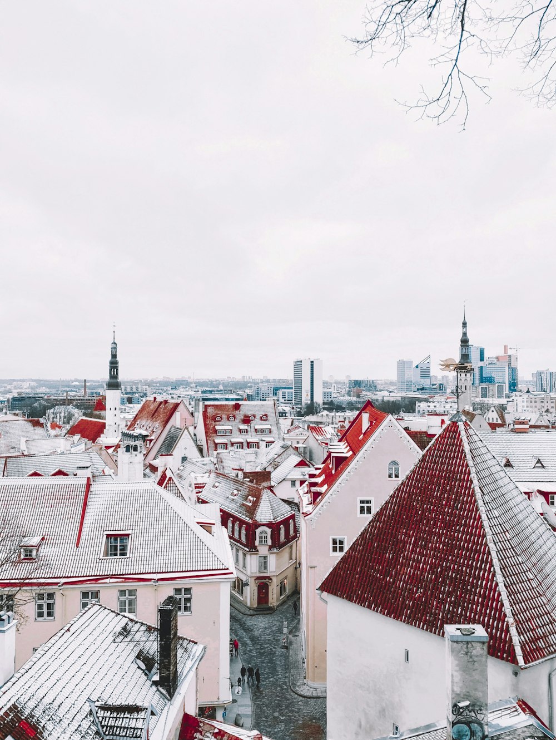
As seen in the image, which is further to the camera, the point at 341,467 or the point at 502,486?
the point at 341,467

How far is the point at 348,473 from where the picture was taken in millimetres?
27250

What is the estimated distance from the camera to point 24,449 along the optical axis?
62656 mm

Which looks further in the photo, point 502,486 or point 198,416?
point 198,416

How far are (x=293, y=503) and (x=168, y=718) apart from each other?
35659 mm

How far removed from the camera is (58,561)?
2405cm

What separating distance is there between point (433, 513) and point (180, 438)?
54427 mm

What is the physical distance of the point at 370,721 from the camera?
53.1 ft

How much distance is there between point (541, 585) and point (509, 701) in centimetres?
434

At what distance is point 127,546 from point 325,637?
10667 mm

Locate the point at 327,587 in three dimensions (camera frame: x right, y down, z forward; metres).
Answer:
(1.51, 6.58, 17.19)

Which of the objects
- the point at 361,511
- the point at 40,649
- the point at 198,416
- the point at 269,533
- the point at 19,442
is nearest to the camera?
the point at 40,649

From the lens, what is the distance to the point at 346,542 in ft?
90.6

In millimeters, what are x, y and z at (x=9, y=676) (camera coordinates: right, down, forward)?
(-6569, 7494, 13891)

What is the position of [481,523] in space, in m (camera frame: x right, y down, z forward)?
(5.30, 4.00, 14.74)

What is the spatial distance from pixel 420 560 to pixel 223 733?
21.3ft

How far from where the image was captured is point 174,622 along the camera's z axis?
14453 mm

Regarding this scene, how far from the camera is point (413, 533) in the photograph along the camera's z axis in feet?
52.7

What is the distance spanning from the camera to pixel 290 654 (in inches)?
1227

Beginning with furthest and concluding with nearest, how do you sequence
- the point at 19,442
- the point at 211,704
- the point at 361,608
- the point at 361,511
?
the point at 19,442
the point at 361,511
the point at 211,704
the point at 361,608

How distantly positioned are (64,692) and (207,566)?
1237 cm

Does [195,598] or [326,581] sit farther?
[195,598]

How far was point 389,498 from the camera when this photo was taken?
1741cm
